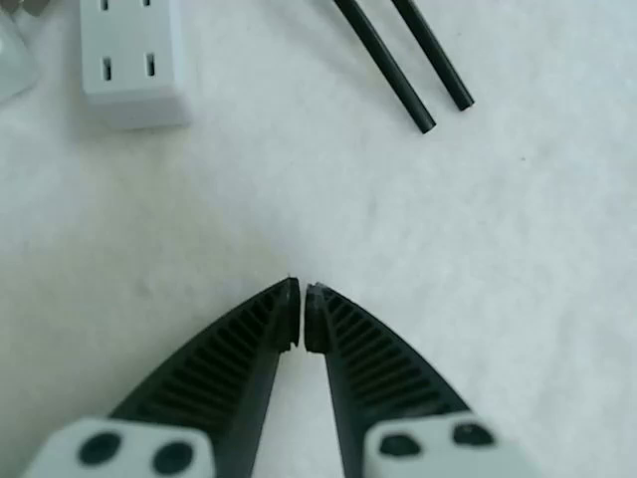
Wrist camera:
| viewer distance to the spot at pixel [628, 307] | 14.1 cm |
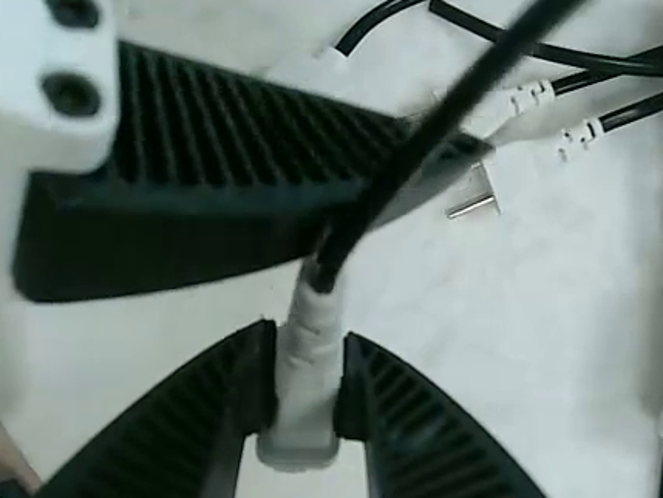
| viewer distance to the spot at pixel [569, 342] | 22.3 cm |
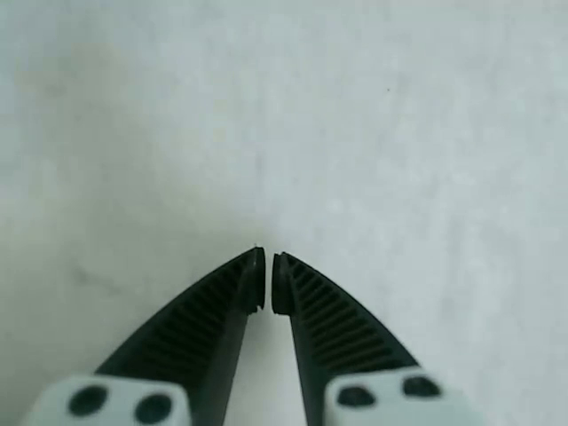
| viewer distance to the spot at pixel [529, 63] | 14.1 cm |
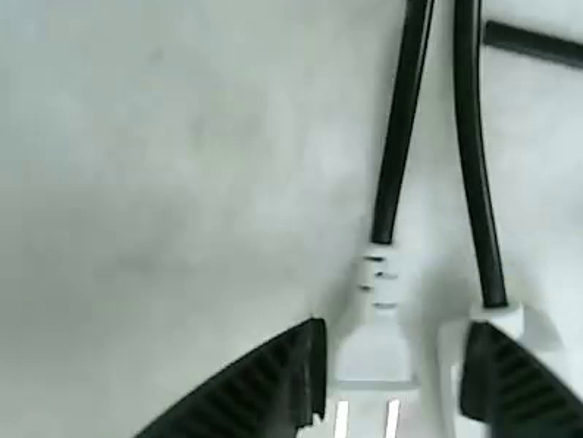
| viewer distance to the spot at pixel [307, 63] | 15.0 cm |
